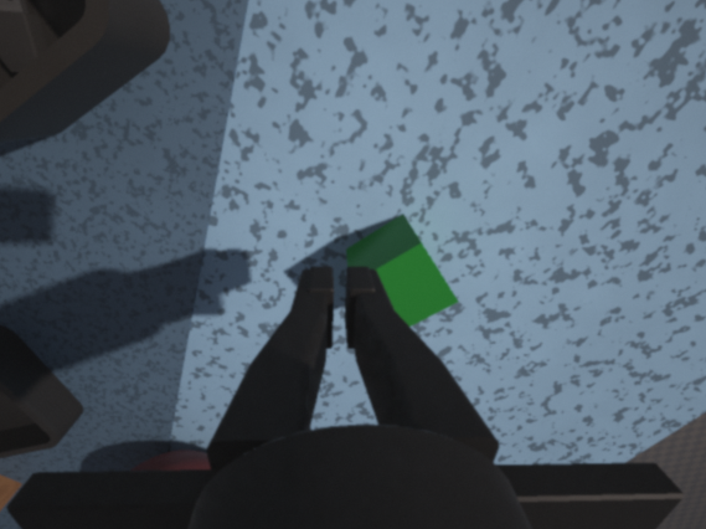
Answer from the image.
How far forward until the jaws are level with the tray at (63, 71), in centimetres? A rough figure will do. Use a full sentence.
The remaining forward travel before the fingers are even with the tray at (63, 71) is 3cm.
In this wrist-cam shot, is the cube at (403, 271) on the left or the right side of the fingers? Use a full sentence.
In this image, the cube at (403, 271) sits on the gripper's right.
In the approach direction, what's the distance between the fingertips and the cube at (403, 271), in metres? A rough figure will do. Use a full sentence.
Along the gripper's pointing direction, the cube at (403, 271) lies ahead of the fingertips by 0.03m.
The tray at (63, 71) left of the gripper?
Yes.
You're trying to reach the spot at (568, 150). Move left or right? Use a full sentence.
In the photo, the spot at (568, 150) is found to the right of the gripper.
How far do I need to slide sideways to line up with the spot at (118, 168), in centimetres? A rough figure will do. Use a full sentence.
The side-to-side move that centers the gripper on the spot at (118, 168) is 12cm to the left.
